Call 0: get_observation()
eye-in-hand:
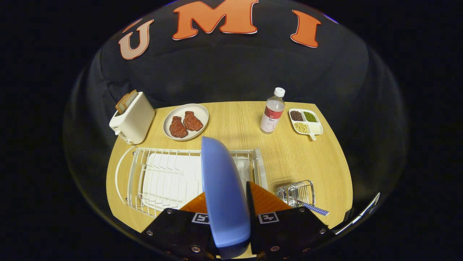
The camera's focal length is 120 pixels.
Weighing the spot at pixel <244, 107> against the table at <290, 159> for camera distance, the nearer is the table at <290, 159>.
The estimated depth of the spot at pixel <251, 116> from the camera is 47 centimeters.
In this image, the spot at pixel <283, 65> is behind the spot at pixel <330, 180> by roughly 9 centimeters.
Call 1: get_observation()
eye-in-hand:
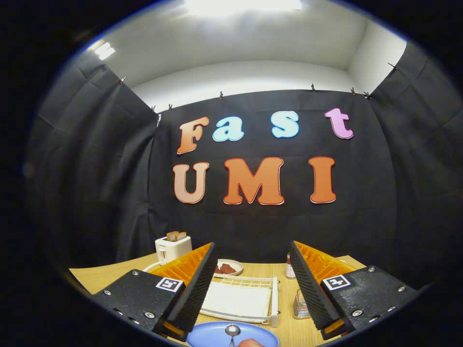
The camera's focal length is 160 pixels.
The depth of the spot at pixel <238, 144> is 96 centimeters.
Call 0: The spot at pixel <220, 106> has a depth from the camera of 50 centimeters.
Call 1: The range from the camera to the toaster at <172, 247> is 57 centimeters.
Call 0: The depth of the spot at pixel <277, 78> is 47 centimeters.
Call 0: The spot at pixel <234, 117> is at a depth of 46 centimeters.
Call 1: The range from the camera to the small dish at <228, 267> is 60 centimeters.
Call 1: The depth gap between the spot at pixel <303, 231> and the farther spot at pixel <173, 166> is 36 centimeters.
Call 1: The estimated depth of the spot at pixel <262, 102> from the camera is 101 centimeters.
